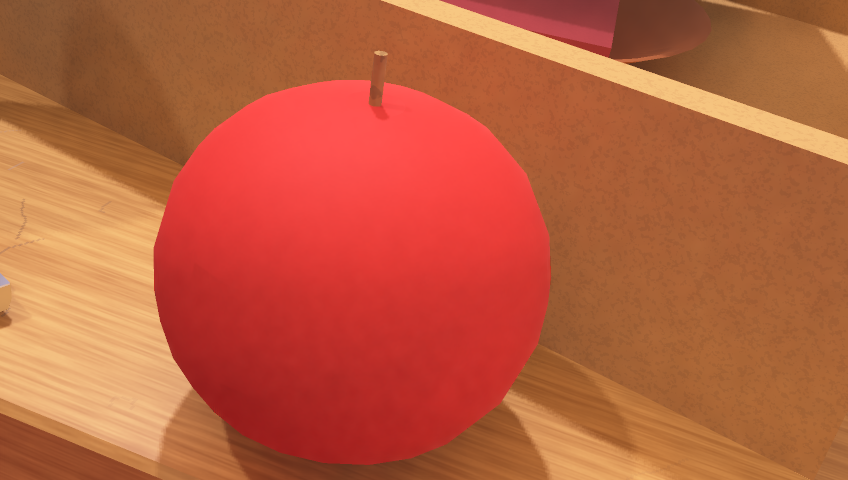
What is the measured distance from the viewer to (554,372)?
0.239m

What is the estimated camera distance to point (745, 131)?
19.7cm

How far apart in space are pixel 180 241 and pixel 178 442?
53mm

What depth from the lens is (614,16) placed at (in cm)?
39.7

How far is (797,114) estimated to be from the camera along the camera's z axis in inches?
16.34

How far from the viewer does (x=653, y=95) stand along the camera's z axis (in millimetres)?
206

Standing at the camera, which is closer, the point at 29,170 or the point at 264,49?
the point at 264,49

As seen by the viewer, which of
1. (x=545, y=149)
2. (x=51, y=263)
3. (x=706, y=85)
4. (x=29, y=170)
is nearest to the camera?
(x=545, y=149)

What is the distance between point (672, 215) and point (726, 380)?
4.2cm

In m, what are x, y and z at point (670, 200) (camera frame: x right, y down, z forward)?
(0.056, -0.009, 0.212)

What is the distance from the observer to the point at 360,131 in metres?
0.170

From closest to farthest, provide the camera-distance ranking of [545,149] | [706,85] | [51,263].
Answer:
[545,149] < [51,263] < [706,85]

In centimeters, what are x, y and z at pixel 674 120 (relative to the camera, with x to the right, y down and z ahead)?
(5.5, -2.6, 20.5)

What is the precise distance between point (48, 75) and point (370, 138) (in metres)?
0.204

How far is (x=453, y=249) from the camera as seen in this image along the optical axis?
163 millimetres

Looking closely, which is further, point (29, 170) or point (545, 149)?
point (29, 170)

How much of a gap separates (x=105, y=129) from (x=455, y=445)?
178 mm

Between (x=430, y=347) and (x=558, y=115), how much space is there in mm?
80

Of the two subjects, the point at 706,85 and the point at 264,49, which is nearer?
the point at 264,49

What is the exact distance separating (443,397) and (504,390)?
0.067 ft

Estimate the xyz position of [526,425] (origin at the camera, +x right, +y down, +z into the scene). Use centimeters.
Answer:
(2.4, 4.4, 22.1)

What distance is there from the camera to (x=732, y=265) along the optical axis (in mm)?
209

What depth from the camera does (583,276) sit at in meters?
0.233
